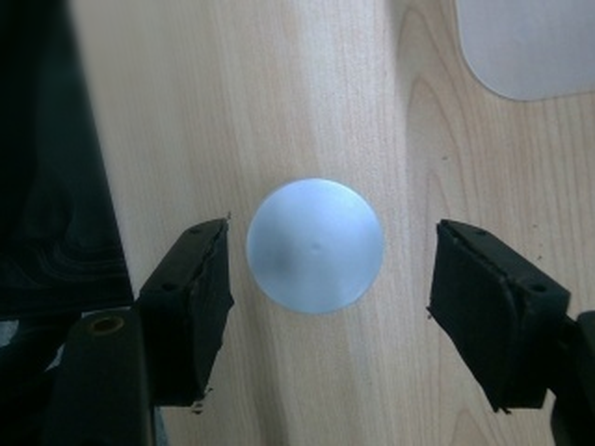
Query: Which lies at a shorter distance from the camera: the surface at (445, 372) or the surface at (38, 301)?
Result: That would be the surface at (445, 372).
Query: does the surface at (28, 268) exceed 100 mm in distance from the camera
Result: yes
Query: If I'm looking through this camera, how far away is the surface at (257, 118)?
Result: That's 166 mm.
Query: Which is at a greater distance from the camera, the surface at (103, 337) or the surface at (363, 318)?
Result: The surface at (363, 318) is further away.
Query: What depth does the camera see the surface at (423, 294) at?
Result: 177 mm from the camera.
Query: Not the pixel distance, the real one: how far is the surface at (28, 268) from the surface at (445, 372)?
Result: Just about 296 mm.
